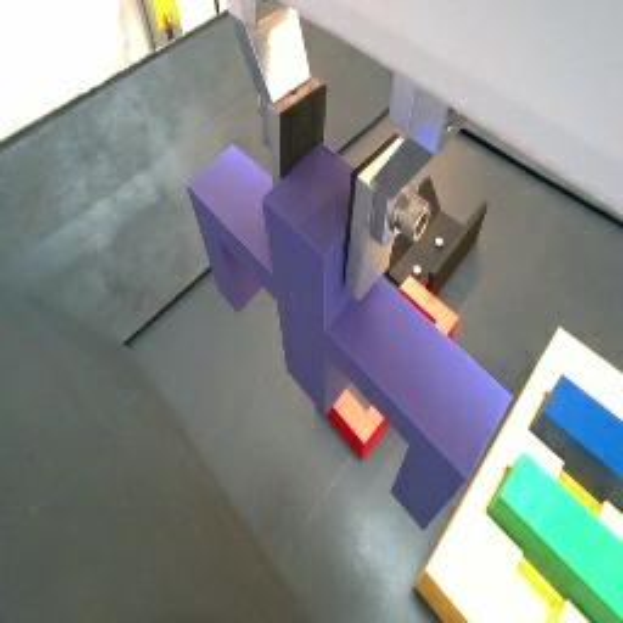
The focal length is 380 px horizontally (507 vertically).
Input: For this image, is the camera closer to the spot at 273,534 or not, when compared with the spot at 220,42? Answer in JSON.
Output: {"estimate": true}
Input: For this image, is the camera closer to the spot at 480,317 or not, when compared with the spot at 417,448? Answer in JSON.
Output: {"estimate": false}
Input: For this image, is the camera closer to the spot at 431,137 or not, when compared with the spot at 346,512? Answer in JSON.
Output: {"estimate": true}
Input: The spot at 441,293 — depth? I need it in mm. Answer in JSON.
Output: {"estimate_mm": 470}
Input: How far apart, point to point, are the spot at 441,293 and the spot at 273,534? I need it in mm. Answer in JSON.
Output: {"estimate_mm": 288}
